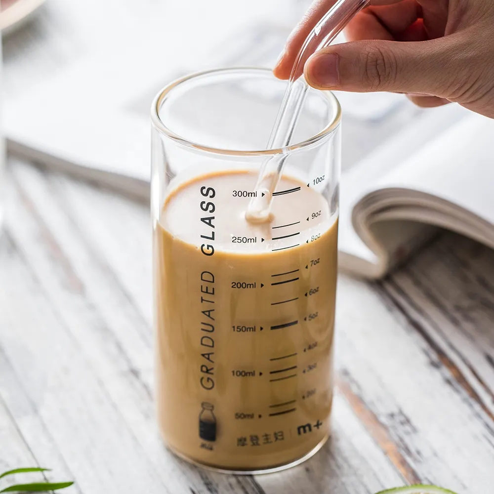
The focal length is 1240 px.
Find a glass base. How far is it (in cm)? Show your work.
Position in the image: (258, 470)
Opposite edges: (175, 455), (325, 443)
Apparent size = √((325 - 175)² + (455 - 443)²) = 150 px
Physical size ≈ 5.6 cm
Distance = focal length · physical size / apparent size = 1240 · 5.6 / 150 = 46.3 cm
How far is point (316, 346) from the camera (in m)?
0.446
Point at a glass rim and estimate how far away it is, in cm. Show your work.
Position in the image: (236, 152)
Opposite edges: (152, 109), (336, 127)
Apparent size = √((336 - 152)² + (127 - 109)²) = 185 px
Physical size ≈ 6.2 cm
Distance = focal length · physical size / apparent size = 1240 · 6.2 / 185 = 41.6 cm
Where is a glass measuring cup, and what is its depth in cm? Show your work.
Position in the image: (243, 272)
Opposite edges: (237, 71), (249, 471)
Apparent size = √((249 - 237)² + (471 - 71)²) = 400 px
Physical size ≈ 14.1 cm
Distance = focal length · physical size / apparent size = 1240 · 14.1 / 400 = 43.7 cm
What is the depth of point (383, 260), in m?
0.545
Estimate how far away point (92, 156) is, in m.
0.623
